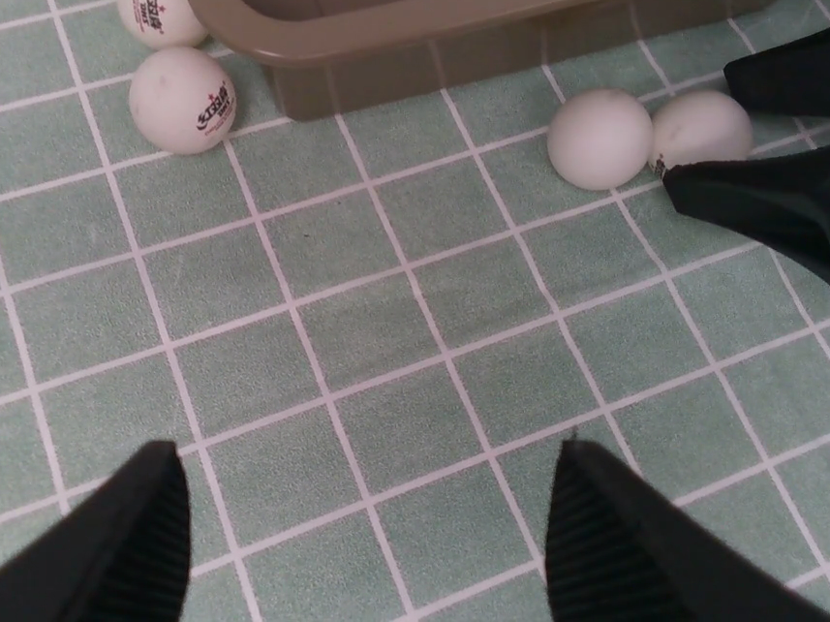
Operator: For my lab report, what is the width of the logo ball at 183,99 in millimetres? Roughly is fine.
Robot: Approximately 41 millimeters
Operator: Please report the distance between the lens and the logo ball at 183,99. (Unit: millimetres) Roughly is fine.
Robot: Approximately 323 millimeters
